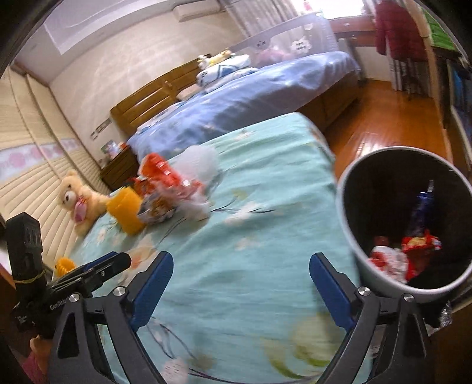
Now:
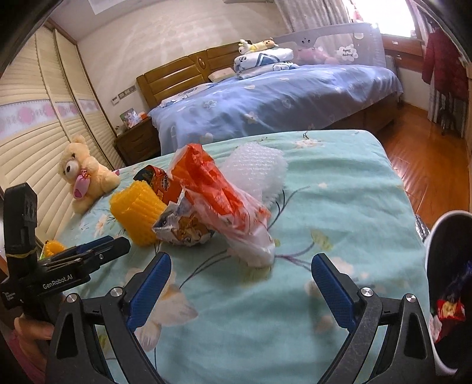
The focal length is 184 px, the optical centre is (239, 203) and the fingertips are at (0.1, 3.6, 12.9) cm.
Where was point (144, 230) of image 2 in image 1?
[132, 220]
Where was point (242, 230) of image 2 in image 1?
[182, 195]
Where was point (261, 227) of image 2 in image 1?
[195, 192]
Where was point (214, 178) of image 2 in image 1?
[164, 169]
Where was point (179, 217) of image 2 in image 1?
[151, 202]
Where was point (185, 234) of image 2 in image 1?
[156, 211]
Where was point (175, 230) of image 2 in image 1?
[150, 211]
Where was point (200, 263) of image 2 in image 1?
[168, 229]
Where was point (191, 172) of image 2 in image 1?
[152, 170]
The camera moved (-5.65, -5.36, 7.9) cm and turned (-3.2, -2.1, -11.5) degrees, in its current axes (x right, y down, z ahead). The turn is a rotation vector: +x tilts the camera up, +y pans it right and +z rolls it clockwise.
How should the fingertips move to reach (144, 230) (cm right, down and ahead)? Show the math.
Match in image 1: (132, 220)
Lens distortion: too large to triangulate
Depth by eye ≈ 19.2 cm
Right of the camera ≈ -11.1 cm
Down from the camera ≈ 3.1 cm
Offset = (right, down, depth) − fingertips = (-11.1, 3.1, 19.2) − (0.1, 3.6, 12.9) = (-11.2, -0.5, 6.3) cm
Is that point where the fingertips would close? no
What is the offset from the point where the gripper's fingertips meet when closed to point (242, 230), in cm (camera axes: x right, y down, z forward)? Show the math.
Match in image 1: (182, 195)
Lens distortion: small
With the camera's turn undone = (182, 195) rotated by (3.2, 2.1, 11.5) degrees = (193, 174)
Disparity in y = 174 − 230 = -56 px
Pixels from centre = 174 − 203 = -29 px
Depth = (focal length × move down − pixels from centre × move ahead) ÷ disparity = (184 × (-5.36) − (-29) × 7.9) ÷ (-56) = (-986.24 − (-229.1)) ÷ (-56) = -757.14 ÷ (-56) = 13.5 cm
Right of the camera = (x − centre x) × depth ÷ focal length = (242 − 239) × 13.5 ÷ 184 = 0.2 cm
Down from the camera = (y − centre y) × depth ÷ focal length = (230 − 203) × 13.5 ÷ 184 = 2.0 cm
Offset = (right, down, depth) − fingertips = (0.2, 2.0, 13.5) − (0.1, 3.6, 12.9) = (0.1, -1.6, 0.6) cm
Is that point where the fingertips would close? maybe
